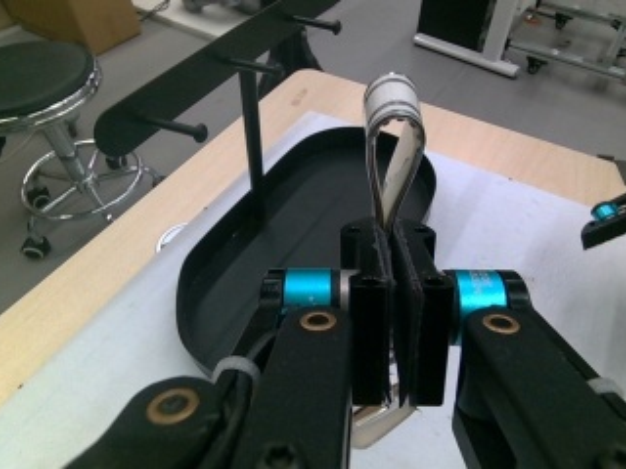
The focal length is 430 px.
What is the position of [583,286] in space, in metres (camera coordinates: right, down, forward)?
(0.238, 0.046, 0.355)

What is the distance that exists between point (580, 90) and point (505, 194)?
1.711 metres

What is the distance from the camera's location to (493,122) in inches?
62.70

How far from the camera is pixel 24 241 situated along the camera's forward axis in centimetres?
124.0

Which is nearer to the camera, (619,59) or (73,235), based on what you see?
(73,235)

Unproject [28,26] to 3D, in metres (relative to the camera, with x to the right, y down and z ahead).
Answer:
(-1.352, -0.994, 2.112)

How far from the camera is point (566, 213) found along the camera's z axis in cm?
40.9

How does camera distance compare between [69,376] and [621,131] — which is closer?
[69,376]

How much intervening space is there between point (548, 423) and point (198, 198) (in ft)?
1.447

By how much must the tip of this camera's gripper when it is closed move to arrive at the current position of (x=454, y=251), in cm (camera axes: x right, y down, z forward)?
(11.3, 0.8, 26.9)

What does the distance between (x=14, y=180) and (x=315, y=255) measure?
1.402 meters

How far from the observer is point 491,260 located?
0.374 metres

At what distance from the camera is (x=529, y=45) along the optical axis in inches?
71.22

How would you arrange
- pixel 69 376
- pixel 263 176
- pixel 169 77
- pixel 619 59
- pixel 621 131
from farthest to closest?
pixel 619 59 → pixel 621 131 → pixel 263 176 → pixel 69 376 → pixel 169 77

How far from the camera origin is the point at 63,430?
0.959 ft

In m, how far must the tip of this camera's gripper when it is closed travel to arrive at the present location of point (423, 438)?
0.221

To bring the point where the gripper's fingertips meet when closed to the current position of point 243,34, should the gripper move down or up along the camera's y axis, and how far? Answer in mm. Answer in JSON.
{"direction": "up", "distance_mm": 128}

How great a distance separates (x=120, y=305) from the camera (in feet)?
1.158

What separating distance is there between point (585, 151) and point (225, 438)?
1767mm

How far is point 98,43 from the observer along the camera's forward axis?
1978 mm

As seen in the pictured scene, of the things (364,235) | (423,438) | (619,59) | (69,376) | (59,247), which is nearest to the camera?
(364,235)

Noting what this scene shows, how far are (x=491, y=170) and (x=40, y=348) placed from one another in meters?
0.474

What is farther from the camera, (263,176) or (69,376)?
(263,176)

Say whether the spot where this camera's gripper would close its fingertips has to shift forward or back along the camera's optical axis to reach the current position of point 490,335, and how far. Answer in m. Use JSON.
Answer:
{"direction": "back", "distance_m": 0.046}

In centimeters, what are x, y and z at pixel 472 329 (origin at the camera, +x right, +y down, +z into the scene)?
(2.6, 1.6, 6.8)

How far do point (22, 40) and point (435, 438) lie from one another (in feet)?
8.346

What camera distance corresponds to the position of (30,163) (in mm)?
1452
